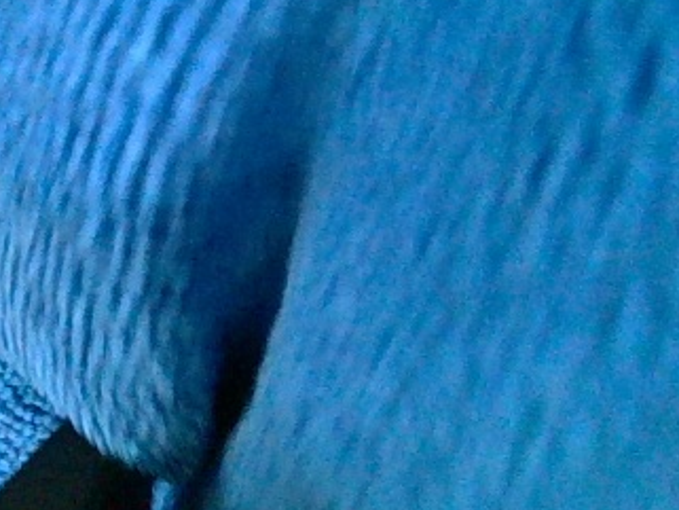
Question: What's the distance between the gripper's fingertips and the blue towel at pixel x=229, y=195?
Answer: 4.4 cm

